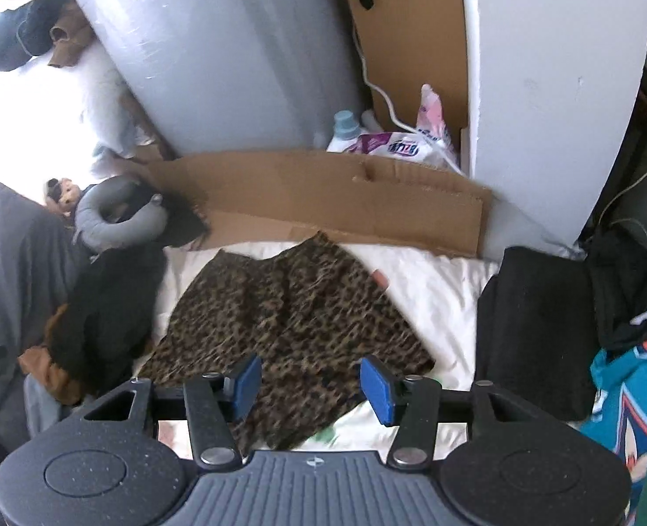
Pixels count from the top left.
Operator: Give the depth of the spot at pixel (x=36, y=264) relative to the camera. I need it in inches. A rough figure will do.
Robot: 25 in.
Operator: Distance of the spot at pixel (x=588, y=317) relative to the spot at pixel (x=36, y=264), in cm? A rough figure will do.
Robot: About 130 cm, straight-line.
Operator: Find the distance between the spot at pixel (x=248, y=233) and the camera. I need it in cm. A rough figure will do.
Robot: 86 cm from the camera.
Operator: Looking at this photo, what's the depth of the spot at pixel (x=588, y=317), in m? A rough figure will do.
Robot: 0.44 m, roughly.
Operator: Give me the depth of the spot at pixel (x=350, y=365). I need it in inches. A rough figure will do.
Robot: It's about 23 in away.
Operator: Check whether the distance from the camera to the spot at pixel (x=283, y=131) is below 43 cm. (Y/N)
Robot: N
